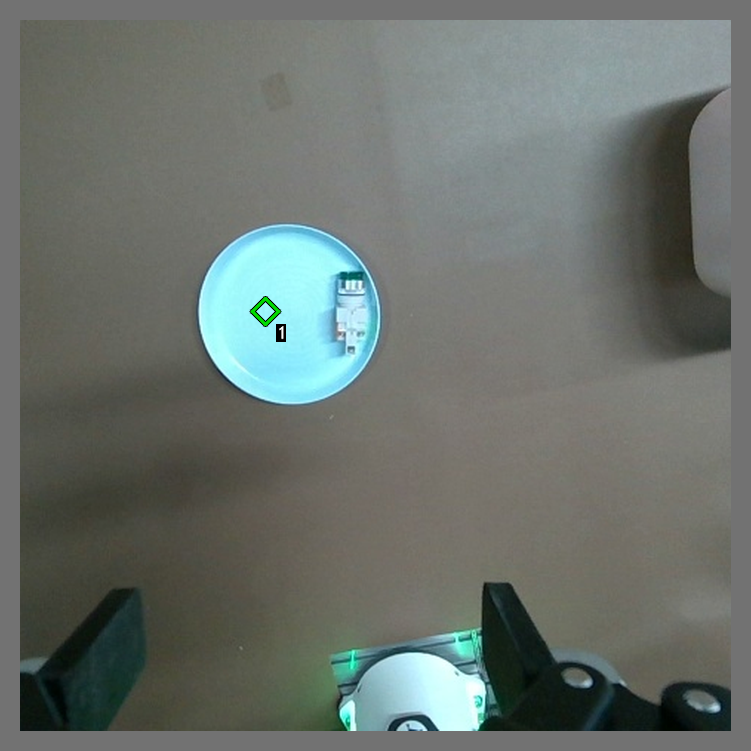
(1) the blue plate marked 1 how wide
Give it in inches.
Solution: 7.3 inches
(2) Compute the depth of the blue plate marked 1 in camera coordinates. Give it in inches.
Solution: 23.4 inches
